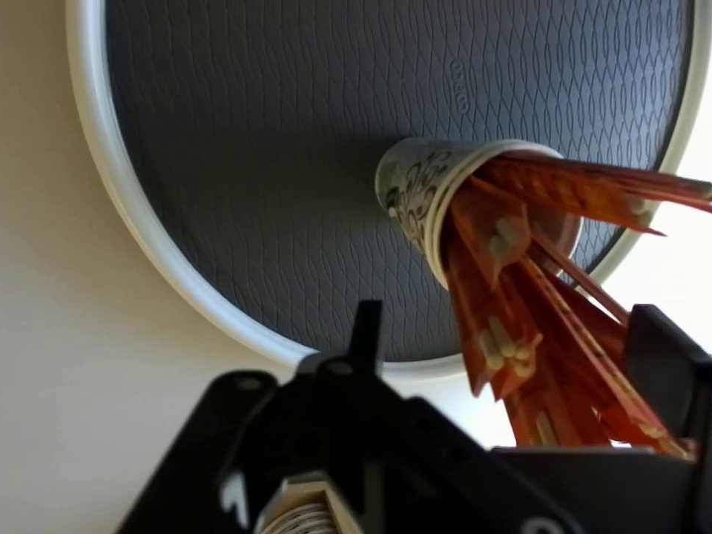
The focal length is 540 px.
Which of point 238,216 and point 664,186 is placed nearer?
point 664,186

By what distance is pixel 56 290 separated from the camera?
1.156ft

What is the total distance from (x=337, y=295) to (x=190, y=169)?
131mm

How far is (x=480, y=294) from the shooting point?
19.7cm

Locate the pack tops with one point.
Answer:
(541, 327)

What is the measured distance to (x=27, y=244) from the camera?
0.338 meters

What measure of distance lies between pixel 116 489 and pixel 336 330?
0.198 metres

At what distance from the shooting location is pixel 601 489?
0.273ft

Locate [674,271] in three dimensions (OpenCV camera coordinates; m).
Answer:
(0.328, 0.005, 0.534)

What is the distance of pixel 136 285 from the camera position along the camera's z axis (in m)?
0.366

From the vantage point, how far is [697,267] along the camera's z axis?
1.780 feet

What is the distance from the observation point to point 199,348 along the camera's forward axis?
0.396 m

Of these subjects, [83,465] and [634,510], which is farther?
[83,465]

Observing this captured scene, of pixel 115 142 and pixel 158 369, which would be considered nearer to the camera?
pixel 115 142

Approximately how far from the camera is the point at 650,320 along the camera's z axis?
0.469ft

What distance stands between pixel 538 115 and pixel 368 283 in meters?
0.179

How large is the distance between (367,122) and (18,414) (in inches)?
11.63

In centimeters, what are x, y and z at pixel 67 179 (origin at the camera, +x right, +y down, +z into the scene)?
(-16.6, -5.1, 33.2)

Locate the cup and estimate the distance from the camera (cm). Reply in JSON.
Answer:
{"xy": [415, 186], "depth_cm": 29.5}
